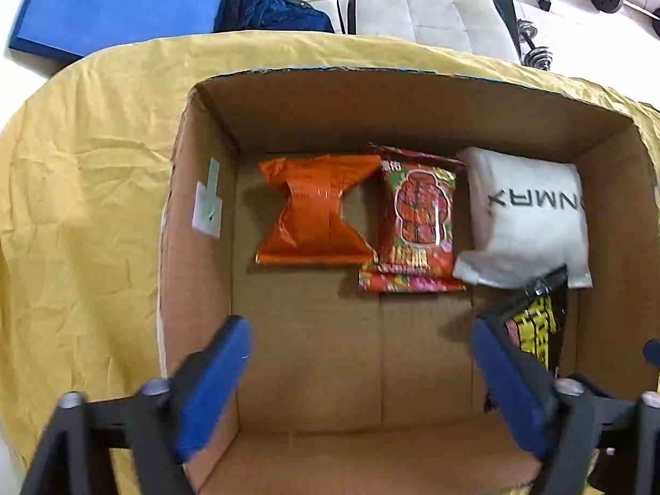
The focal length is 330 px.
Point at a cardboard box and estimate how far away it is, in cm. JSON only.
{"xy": [356, 405], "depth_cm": 23.9}
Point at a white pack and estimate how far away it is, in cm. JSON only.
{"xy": [527, 205], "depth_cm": 21.5}
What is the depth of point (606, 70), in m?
1.27
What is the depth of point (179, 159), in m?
0.16
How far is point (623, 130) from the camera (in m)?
0.20
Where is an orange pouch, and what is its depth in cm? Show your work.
Pixel: (311, 232)
Edges: (318, 157), (318, 263)
Size in pixels = 263 − 157 = 106 px
True size ≈ 7.4 cm
Depth = focal length × true size ÷ size in pixels = 330 × 7.4 ÷ 106 = 23.0 cm
